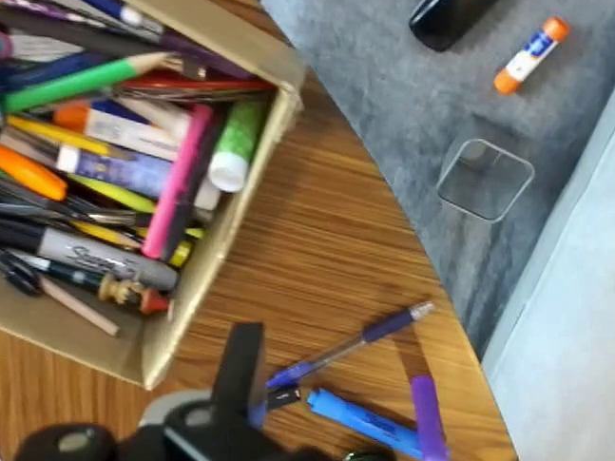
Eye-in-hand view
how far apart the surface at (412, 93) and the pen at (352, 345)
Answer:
Around 49.1 centimetres
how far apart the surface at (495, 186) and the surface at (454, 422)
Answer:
Around 43.1 centimetres
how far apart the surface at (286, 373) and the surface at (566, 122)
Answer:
Around 58.2 centimetres
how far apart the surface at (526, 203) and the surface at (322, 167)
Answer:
Around 56.4 centimetres
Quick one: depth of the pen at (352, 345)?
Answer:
Around 51.6 centimetres
